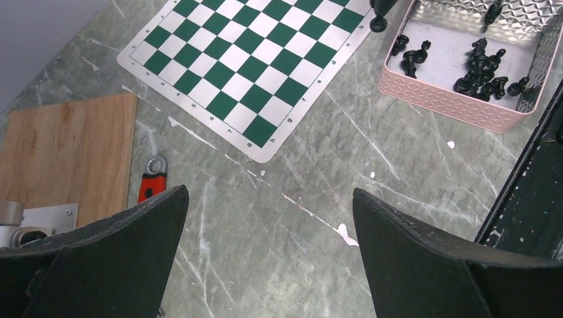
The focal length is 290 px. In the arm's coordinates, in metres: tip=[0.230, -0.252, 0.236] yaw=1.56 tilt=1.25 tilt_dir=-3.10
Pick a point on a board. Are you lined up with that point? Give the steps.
Board: pixel (243, 59)
Where the gripper would land if lowered straight down: (302, 238)
Offset right in the picture ≈ -0.087 m
Offset up in the picture ≈ 0.270 m
Picture right, in the arm's axes = (cos(yaw), sin(yaw)) = (cos(1.56), sin(1.56)) = (0.011, 1.000)
Picture up, in the arm's axes = (-sin(yaw), cos(yaw)) = (-1.000, 0.011)
Move = offset right × picture right + offset up × picture up = -0.087 × (0.011, 1.000) + 0.270 × (-1.000, 0.011) = (-0.271, -0.084) m
Goal = tip + move = (0.230, -0.252) + (-0.271, -0.084) = (-0.041, -0.336) m
Length of the move = √((-0.271)² + (-0.084)²) = 0.284 m
Lined up (within 0.02 m)? 0.284 ≥ 0.02, so no
